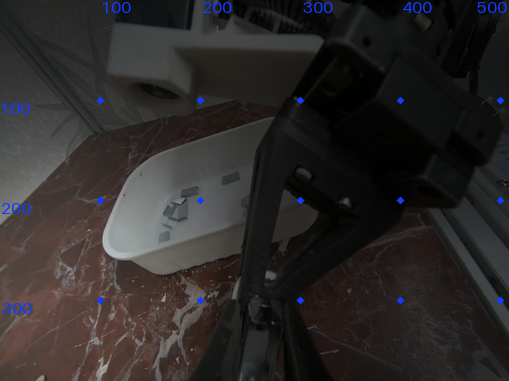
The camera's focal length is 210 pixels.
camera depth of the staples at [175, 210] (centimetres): 31.8
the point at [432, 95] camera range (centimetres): 6.2
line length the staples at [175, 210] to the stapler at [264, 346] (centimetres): 27.0
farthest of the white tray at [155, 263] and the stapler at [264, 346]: white tray
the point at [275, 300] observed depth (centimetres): 9.0
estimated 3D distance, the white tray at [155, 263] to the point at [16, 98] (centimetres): 61.9
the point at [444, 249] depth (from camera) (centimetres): 19.4
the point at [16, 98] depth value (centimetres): 52.8
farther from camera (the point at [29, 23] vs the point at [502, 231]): point at [29, 23]
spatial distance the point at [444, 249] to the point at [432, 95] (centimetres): 19.8
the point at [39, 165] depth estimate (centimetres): 54.9
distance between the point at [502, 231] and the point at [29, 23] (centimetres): 93.0
